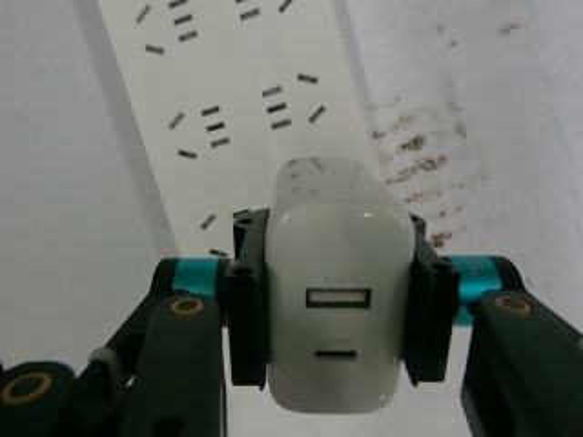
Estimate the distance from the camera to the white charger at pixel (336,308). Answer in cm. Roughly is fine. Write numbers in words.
Eight centimetres.
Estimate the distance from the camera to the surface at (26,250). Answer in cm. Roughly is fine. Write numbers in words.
Twenty centimetres.
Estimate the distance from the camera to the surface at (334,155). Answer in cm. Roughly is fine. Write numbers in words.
Fifteen centimetres.
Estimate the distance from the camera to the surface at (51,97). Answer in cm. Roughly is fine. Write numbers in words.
Nineteen centimetres.
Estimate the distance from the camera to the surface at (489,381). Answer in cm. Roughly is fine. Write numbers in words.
Seven centimetres.
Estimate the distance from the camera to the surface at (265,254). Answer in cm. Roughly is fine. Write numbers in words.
Eight centimetres.
